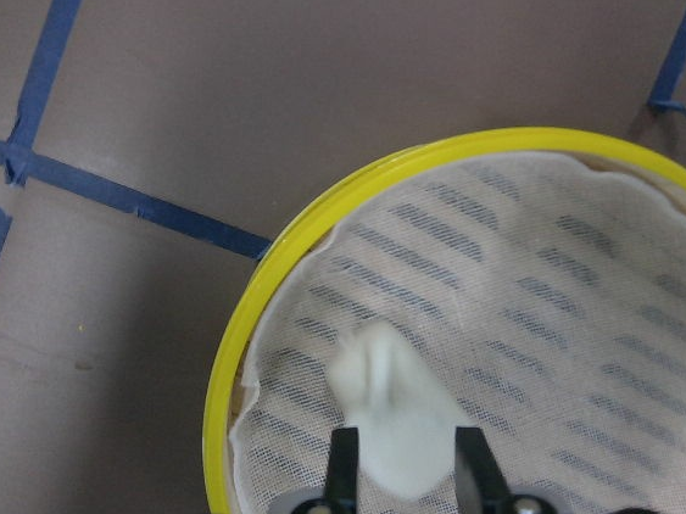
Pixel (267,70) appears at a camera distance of 0.23m.
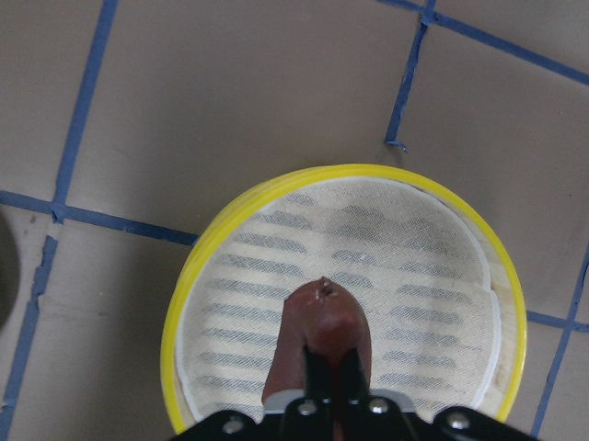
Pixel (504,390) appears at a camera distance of 0.29m.
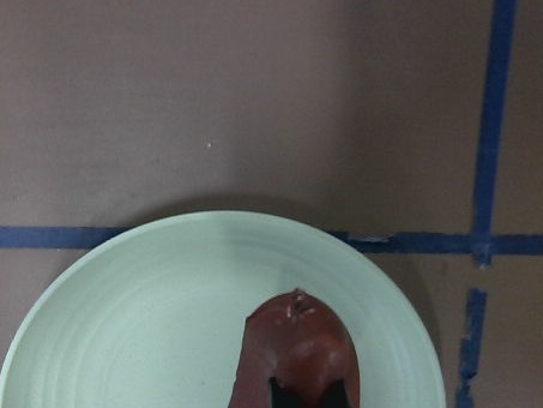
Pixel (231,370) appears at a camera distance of 0.26m.
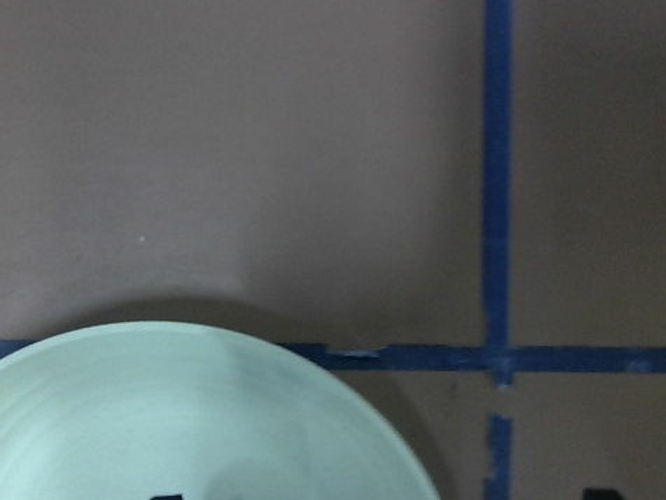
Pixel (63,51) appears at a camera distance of 0.23m.
